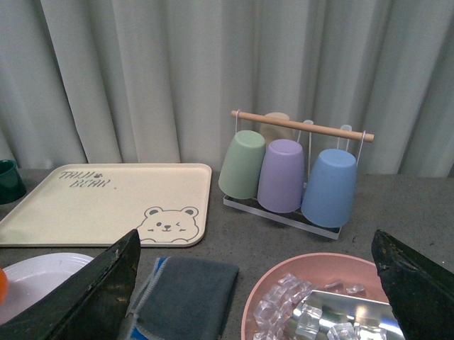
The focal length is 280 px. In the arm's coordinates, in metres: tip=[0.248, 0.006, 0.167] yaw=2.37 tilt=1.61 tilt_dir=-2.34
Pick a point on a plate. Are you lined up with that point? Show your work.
Plate: at (36, 273)
Going straight down, the gripper lands: below the picture
Offset right in the picture ≈ -0.291 m
Offset up in the picture ≈ 0.208 m
Picture right, in the arm's axes = (cos(yaw), sin(yaw)) = (cos(2.37), sin(2.37)) = (-0.717, 0.697)
Picture up, in the arm's axes = (-sin(yaw), cos(yaw)) = (-0.697, -0.717)
Move = offset right × picture right + offset up × picture up = -0.291 × (-0.717, 0.697) + 0.208 × (-0.697, -0.717) = (0.064, -0.352) m
Goal = tip + move = (0.248, 0.006) + (0.064, -0.352) = (0.312, -0.346) m
Distance to move = √(0.064² + (-0.352)²) = 0.358 m
Lined up (within 0.02 m)? 0.358 ≥ 0.02, so no
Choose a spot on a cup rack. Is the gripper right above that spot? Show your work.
Cup rack: at (305, 127)
Going straight down, the gripper lands: below the picture
Offset right in the picture ≈ 0.122 m
Offset up in the picture ≈ 0.389 m
Picture right, in the arm's axes = (cos(yaw), sin(yaw)) = (cos(2.37), sin(2.37)) = (-0.717, 0.697)
Picture up, in the arm's axes = (-sin(yaw), cos(yaw)) = (-0.697, -0.717)
Move = offset right × picture right + offset up × picture up = 0.122 × (-0.717, 0.697) + 0.389 × (-0.697, -0.717) = (-0.359, -0.194) m
Goal = tip + move = (0.248, 0.006) + (-0.359, -0.194) = (-0.111, -0.188) m
Distance to move = √((-0.359)² + (-0.194)²) = 0.408 m
Lined up (within 0.02 m)? 0.408 ≥ 0.02, so no
